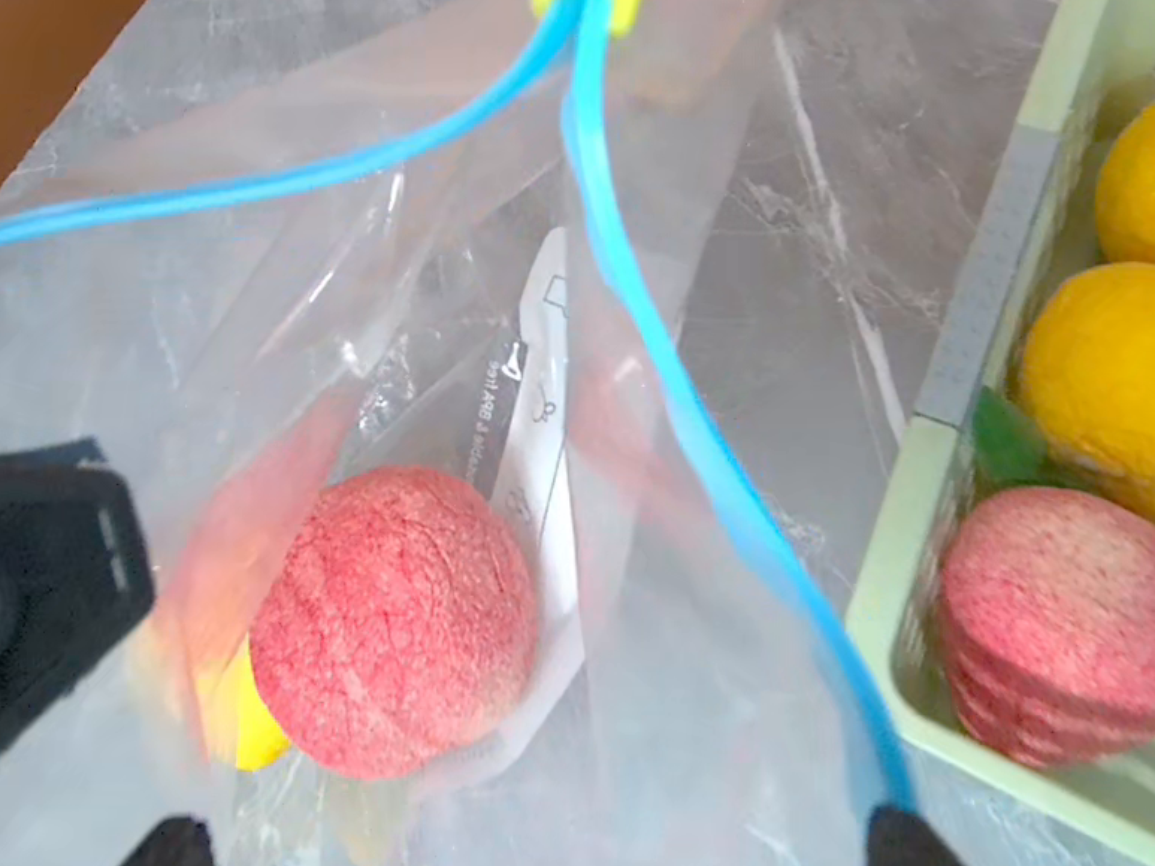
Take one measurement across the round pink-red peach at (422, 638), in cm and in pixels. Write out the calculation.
Actual span ≈ 7.0 cm
Edge pixels: (280, 565), (528, 694)
Apparent span = sqrt((528 - 280)^2 + (694 - 565)^2) = 280 px
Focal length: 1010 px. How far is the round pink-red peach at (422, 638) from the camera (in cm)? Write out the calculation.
Distance from the camera = focal length * actual span / apparent span = 1010 * 7.0 / 280 = 25.2 cm
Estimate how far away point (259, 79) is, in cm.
48.2
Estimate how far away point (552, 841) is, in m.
0.303
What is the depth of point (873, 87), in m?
0.373
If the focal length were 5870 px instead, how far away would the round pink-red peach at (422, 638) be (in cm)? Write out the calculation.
Distance from the camera = focal length * actual span / apparent span = 5870 * 7.0 / 280 = 146.8 cm
